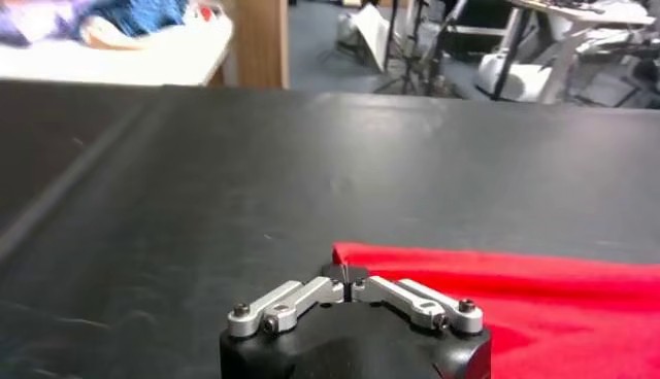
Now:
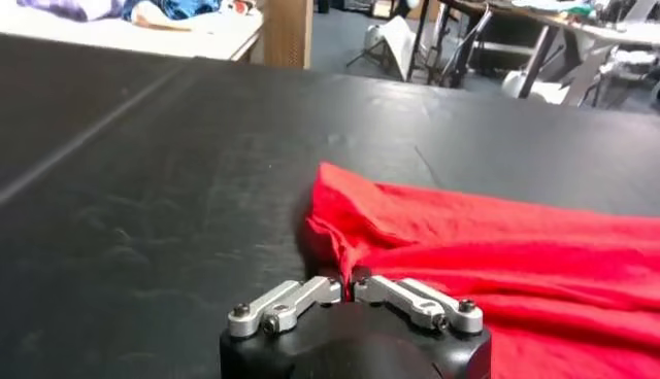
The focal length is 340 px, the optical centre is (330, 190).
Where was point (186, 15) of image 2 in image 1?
[145, 31]
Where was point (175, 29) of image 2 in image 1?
[136, 49]
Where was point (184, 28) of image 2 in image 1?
[145, 47]
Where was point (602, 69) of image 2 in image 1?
[579, 49]
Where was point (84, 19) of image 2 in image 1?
[25, 44]
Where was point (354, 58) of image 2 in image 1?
[327, 50]
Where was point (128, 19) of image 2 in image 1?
[78, 39]
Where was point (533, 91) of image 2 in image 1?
[511, 73]
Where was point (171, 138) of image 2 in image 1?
[141, 206]
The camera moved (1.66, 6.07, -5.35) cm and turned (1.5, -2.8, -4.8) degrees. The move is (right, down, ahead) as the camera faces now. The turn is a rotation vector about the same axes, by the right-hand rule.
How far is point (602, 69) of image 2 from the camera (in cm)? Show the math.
Same point in image 1: (579, 49)
Lens distortion: small
Without the rotation = (579, 49) rotated by (-1.5, 2.8, 4.8) degrees = (614, 77)
Shift in x = 614 - 602 = 12 px
Pixels from centre = 614 - 330 = 284 px
Depth = (focal length · move right - pixels from centre · move ahead) / shift = (340 · 1.66 - 284 · (-5.35)) / 12 = (564.4 - (-1519.4)) / 12 = 2083.8 / 12 = 173.7 cm
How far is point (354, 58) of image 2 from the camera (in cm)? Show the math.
Same point in image 1: (327, 50)
Lens distortion: small
Without the rotation = (327, 50) rotated by (-1.5, 2.8, 4.8) degrees = (355, 61)
Shift in y = 61 - 58 = 3 px, too small to triangulate
Depth ≈ 345.8 cm
